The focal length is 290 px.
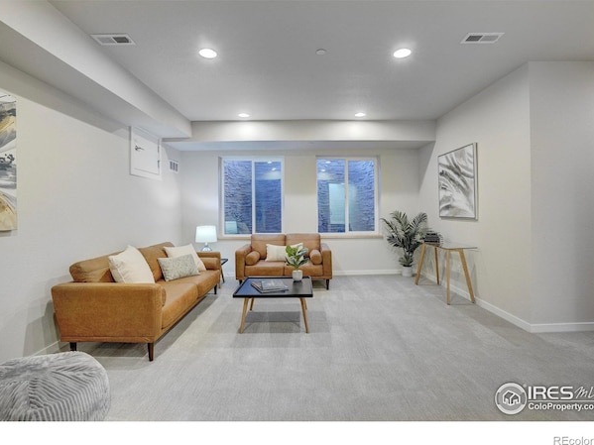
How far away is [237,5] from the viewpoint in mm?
2078

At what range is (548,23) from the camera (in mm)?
2286

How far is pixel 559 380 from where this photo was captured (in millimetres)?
2067

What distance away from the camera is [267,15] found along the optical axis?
7.16 ft

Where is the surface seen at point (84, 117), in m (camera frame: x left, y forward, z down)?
(2.22, 3.04, -1.10)

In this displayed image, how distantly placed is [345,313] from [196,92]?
3.31 metres

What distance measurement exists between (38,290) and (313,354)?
7.88 feet

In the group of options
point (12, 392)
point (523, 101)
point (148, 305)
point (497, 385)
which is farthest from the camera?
point (523, 101)

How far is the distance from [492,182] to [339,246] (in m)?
2.85

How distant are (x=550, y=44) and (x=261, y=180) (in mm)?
4484

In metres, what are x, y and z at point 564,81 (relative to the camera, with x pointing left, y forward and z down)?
(-2.72, 2.90, -1.43)

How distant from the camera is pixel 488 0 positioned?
2.02 m

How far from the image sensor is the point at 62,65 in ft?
7.43

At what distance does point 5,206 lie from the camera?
218 cm

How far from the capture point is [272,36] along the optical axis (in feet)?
8.02

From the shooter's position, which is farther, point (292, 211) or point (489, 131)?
point (292, 211)

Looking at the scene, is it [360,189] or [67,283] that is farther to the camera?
[360,189]

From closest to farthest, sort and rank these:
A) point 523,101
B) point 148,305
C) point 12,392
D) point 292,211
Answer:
point 12,392 < point 148,305 < point 523,101 < point 292,211

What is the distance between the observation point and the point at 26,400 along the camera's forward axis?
4.09 feet

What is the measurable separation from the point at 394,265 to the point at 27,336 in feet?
17.3

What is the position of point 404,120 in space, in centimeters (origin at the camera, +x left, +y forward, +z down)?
(-182, 489, -174)

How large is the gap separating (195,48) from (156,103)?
1377 mm

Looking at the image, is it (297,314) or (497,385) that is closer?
(497,385)
